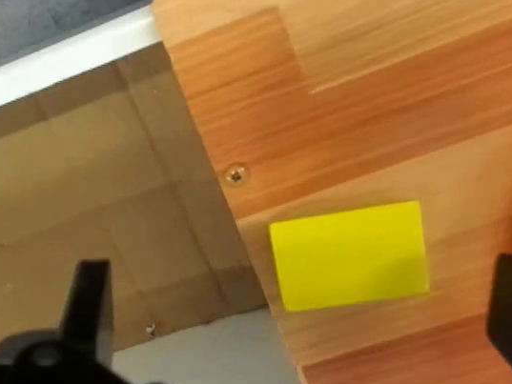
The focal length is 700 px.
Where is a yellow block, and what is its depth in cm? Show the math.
Location: (349, 254)
Endpoints: (275, 267), (424, 247)
Apparent span = √((424 − 275)² + (267 − 247)²) = 150 px
Physical span ≈ 4.8 cm
Distance = focal length × physical span / apparent span = 700 × 4.8 / 150 = 22.4 cm
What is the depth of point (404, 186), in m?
0.229
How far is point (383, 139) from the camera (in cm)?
22.4
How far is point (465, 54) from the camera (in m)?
0.214
